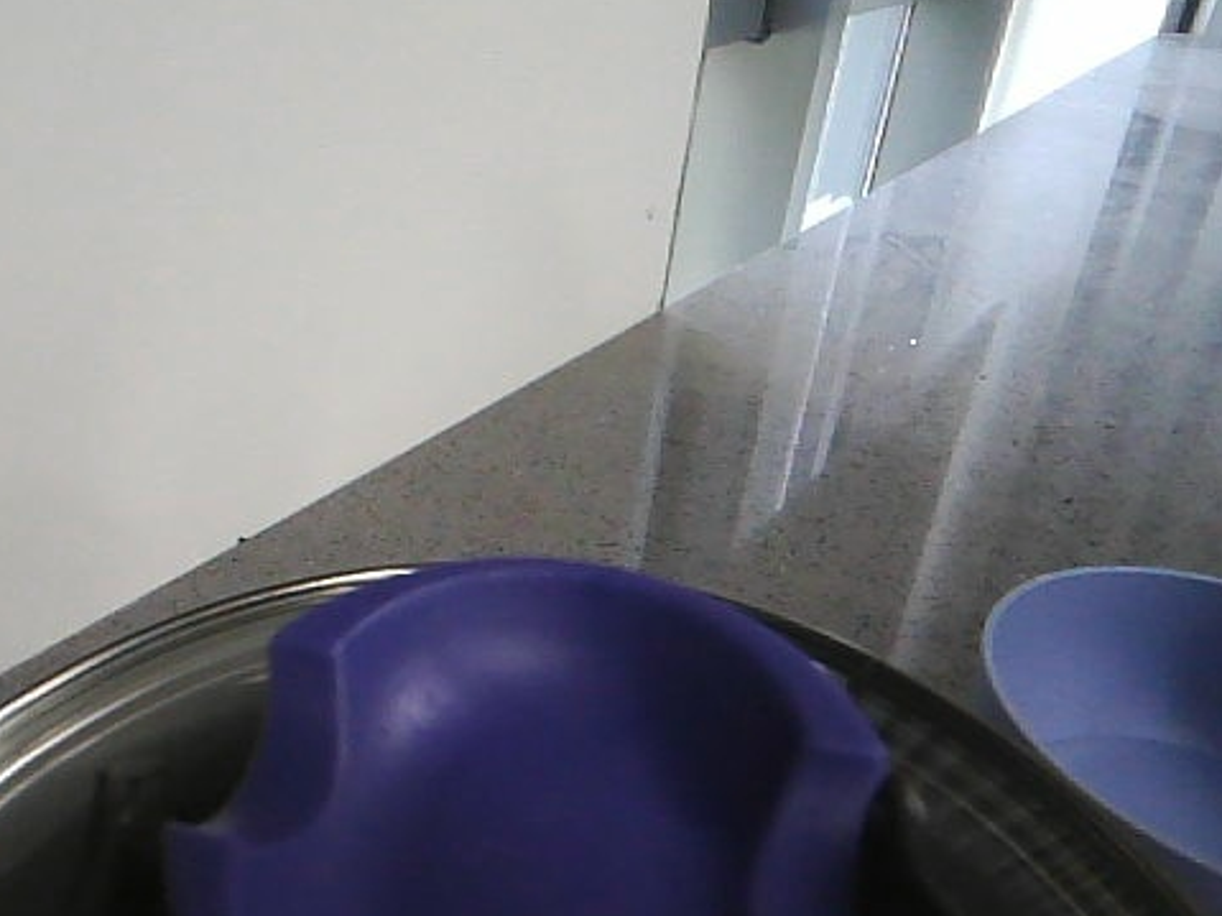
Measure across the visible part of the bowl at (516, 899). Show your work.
Actual size ≈ 5.3 cm
Opposite edges: (167, 862), (855, 862)
Size in the image = 855 - 167 = 688 px
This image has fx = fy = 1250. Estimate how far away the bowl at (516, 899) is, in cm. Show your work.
Distance from the camera = focal length · actual size / size in the image = 1250 · 5.3 / 688 = 9.6 cm
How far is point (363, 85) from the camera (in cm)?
44.6
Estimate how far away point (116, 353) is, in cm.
39.3
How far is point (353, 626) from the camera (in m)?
0.106
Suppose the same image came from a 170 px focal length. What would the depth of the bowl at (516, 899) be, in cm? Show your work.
Distance from the camera = focal length · actual size / size in the image = 170 · 5.3 / 688 = 1.3 cm
